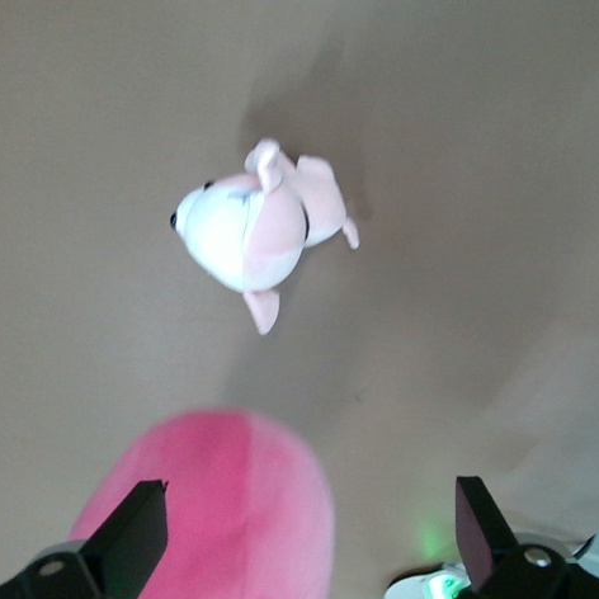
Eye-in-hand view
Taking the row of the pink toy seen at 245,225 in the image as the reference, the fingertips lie below it.
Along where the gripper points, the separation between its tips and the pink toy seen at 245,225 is 25 cm.
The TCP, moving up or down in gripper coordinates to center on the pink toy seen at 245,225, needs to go 10 cm up.
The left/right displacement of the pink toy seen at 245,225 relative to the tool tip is 7 cm to the left.
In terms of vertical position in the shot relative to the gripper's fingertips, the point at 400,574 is further down.
